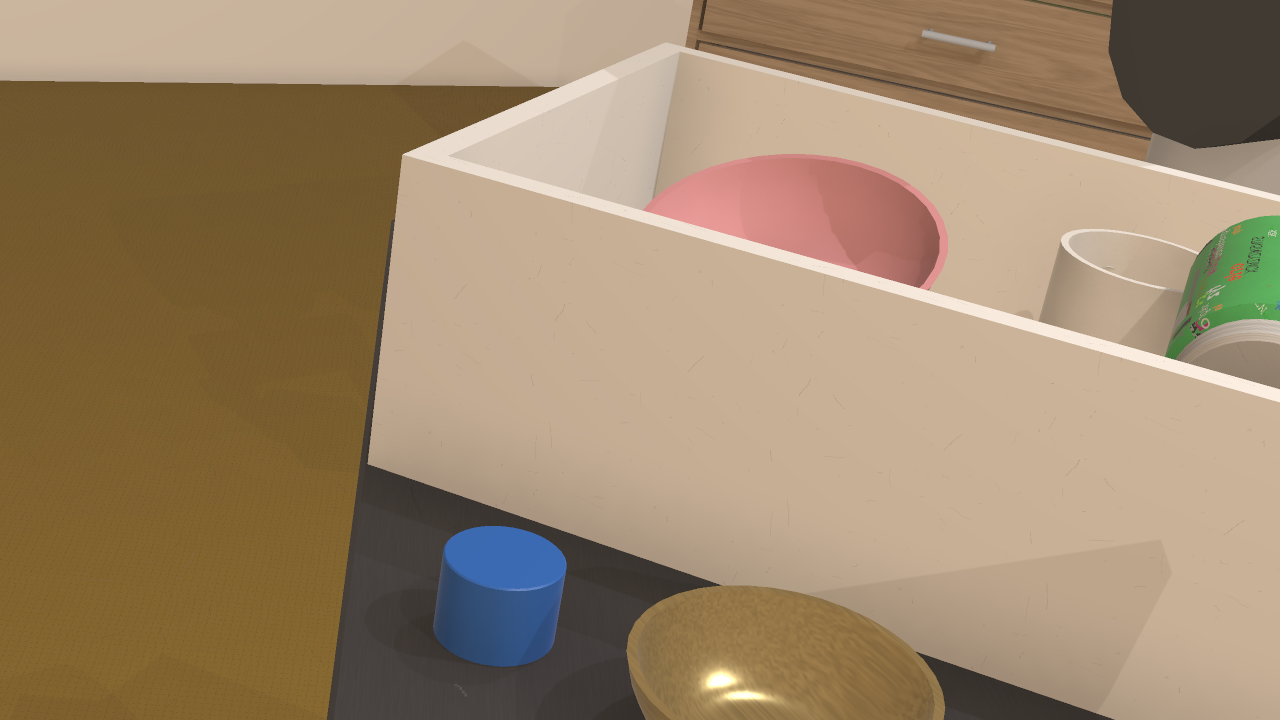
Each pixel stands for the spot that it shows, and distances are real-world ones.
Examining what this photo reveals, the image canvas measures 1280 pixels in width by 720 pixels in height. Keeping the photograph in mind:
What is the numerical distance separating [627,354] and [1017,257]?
0.266 meters

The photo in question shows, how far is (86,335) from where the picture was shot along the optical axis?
2.388 meters

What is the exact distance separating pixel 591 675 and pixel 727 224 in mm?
215

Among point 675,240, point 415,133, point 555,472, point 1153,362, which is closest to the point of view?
point 1153,362

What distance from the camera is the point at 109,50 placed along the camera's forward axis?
137.59 inches

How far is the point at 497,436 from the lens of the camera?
60.2cm

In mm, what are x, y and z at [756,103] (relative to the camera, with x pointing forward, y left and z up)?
(790, -54, 120)

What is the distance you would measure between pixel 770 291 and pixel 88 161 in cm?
273.2

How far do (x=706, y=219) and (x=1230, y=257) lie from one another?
0.644 ft

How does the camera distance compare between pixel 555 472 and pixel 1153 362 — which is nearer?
pixel 1153 362

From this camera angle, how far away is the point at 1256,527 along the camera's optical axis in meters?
0.513

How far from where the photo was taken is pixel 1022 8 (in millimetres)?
2431

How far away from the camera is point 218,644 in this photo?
1760 millimetres

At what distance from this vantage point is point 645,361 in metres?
0.571

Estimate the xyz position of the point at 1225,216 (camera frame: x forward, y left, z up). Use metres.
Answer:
(0.729, -0.252, 0.062)

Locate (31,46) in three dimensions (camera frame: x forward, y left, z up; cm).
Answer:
(341.1, 122.5, 63.1)

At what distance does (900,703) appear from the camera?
0.504 metres

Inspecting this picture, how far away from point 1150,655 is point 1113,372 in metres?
0.095

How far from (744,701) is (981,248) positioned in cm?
32.3

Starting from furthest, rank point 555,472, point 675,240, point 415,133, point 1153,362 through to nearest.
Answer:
point 415,133, point 555,472, point 675,240, point 1153,362

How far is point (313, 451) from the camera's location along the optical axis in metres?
2.182

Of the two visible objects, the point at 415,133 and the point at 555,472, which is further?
the point at 415,133

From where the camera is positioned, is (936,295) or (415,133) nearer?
(936,295)
